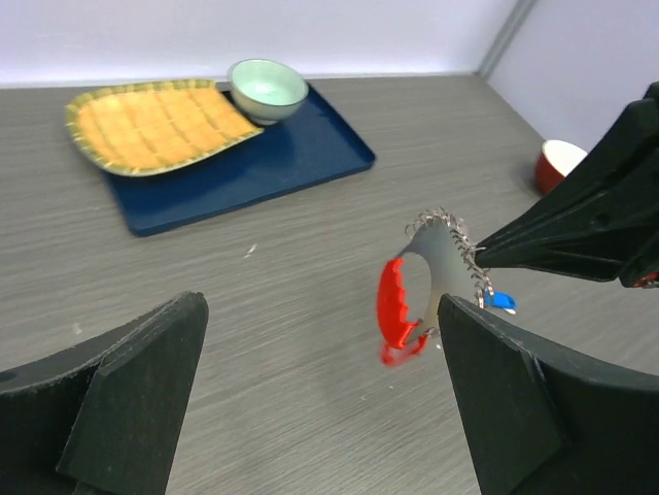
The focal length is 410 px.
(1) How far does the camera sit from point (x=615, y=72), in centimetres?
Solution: Maybe 71.8 centimetres.
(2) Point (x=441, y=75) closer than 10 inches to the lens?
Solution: No.
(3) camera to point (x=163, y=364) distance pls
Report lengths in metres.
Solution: It's 0.109 metres away.
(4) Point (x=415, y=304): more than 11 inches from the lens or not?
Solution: Yes.
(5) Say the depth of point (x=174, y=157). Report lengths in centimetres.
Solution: Depth: 49.6 centimetres.
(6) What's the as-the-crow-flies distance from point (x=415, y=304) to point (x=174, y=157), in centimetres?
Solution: About 34.0 centimetres.
